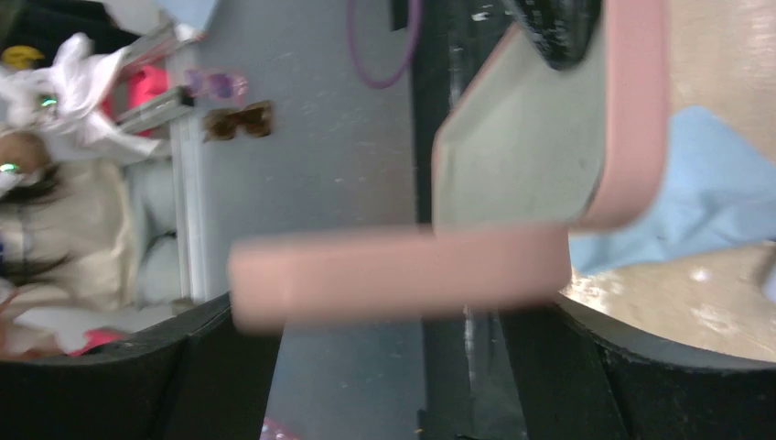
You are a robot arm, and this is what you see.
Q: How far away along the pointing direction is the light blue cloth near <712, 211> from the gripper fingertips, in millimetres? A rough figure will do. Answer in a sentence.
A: The gripper's remaining advance to be level with the light blue cloth near <712, 211> is 97 mm.
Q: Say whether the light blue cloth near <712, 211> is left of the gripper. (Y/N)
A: N
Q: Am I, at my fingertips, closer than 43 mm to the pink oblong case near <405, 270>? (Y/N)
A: N
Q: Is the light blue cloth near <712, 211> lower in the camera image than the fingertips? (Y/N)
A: N.
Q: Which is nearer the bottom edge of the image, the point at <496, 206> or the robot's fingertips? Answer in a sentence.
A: The robot's fingertips are closer to the bottom edge than the point at <496, 206>.
